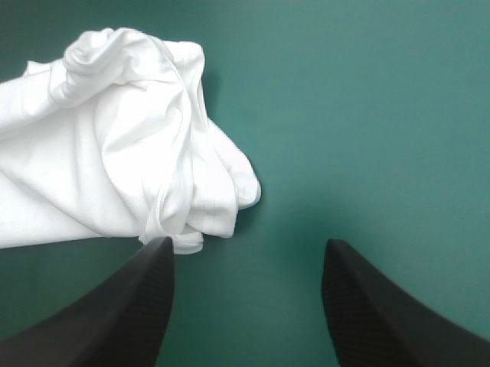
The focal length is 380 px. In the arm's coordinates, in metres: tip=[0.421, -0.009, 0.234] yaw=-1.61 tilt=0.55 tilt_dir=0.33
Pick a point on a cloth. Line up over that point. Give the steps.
Cloth: at (112, 151)
Spot straight below the gripper: (290, 242)
Gap right in the image ≈ -0.117 m
Gap up in the image ≈ 0.060 m
Image right, in the arm's axes = (cos(yaw), sin(yaw)) = (cos(-1.61), sin(-1.61)) = (-0.039, -0.999)
Image up, in the arm's axes = (-sin(yaw), cos(yaw)) = (0.999, -0.039)
Move = gap right × image right + gap up × image up = -0.117 × (-0.039, -0.999) + 0.060 × (0.999, -0.039) = (0.065, 0.115) m
Goal = tip + move = (0.421, -0.009) + (0.065, 0.115) = (0.486, 0.106) m
Distance to move = √(0.065² + 0.115²) = 0.132 m
Lined up before the move (within 0.02 m)? 0.132 ≥ 0.02, so no
